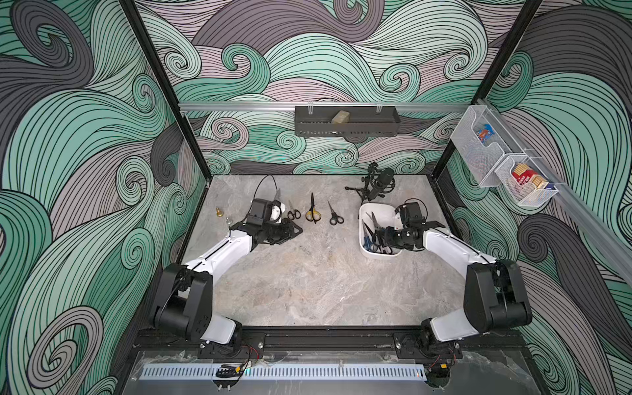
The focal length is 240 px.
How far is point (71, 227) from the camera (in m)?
0.561
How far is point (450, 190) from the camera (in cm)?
115.9
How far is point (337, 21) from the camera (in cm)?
76.3
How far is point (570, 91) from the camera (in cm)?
62.0
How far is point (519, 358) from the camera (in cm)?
73.4
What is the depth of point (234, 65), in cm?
87.0
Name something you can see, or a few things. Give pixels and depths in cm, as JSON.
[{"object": "small black scissors", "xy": [292, 213], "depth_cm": 108.7}, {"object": "yellow black handled scissors", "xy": [312, 214], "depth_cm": 107.0}, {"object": "red yellow small boxes", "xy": [524, 173], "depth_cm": 67.5}, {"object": "beige sponge block", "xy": [341, 117], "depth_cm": 93.6}, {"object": "blue red small packet", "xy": [484, 134], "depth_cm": 85.9}, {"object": "white perforated strip", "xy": [339, 371], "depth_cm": 71.1}]
